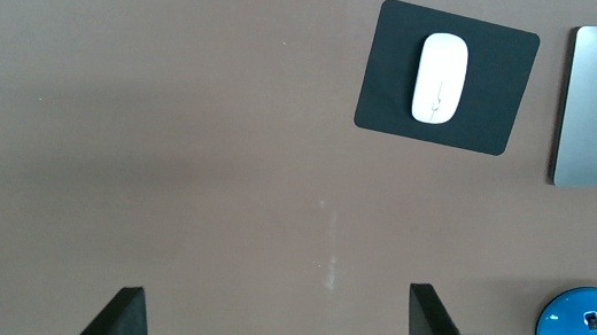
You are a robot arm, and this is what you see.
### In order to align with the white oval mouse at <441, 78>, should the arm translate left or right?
Right.

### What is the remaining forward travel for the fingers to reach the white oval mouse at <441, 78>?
About 38.9cm.

